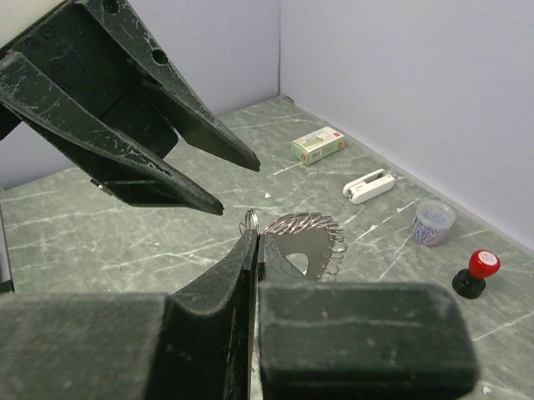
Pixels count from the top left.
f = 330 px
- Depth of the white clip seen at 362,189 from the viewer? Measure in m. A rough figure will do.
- Its depth is about 0.62 meters.
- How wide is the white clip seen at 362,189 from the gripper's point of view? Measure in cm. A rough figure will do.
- 4 centimeters
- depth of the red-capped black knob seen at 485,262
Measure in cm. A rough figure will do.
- Depth: 44 centimeters.
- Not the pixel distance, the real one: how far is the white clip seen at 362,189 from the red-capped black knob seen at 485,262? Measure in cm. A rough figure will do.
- Roughly 24 centimeters in a straight line.
